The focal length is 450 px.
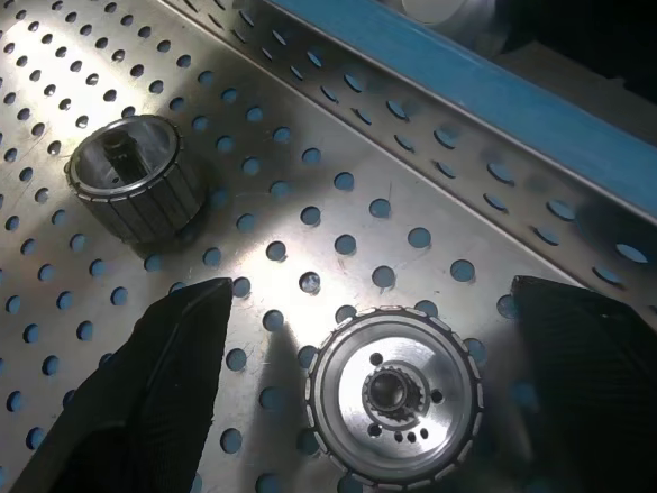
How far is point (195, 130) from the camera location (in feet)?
0.540

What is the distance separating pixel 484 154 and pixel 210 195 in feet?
0.294

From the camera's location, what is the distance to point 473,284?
0.118 meters

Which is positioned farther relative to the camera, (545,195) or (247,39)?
(247,39)

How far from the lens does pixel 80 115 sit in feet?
0.601

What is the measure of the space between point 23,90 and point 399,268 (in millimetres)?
192

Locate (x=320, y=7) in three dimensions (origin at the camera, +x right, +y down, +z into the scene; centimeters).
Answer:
(-0.3, -7.6, 13.9)

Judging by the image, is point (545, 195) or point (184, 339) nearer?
point (184, 339)

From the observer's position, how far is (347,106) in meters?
0.139

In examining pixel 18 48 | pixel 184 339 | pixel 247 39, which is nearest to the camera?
pixel 184 339

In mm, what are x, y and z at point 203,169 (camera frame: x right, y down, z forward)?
(-44, -27, 156)

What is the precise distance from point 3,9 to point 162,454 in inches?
10.43

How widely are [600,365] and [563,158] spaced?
0.052m

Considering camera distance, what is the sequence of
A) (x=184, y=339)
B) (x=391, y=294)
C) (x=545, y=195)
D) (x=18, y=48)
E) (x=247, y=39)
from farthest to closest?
(x=18, y=48) → (x=247, y=39) → (x=391, y=294) → (x=545, y=195) → (x=184, y=339)

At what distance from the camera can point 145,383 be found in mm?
61

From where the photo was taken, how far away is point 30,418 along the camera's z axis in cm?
13.0

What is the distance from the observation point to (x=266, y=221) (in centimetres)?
14.1

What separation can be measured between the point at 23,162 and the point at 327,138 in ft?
0.427

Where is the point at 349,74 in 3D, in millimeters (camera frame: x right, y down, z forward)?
(6, -49, 127)

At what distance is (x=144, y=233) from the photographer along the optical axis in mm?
138

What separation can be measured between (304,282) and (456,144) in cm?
5.7

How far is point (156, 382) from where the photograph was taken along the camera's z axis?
6.3 cm

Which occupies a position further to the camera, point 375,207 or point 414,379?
point 375,207
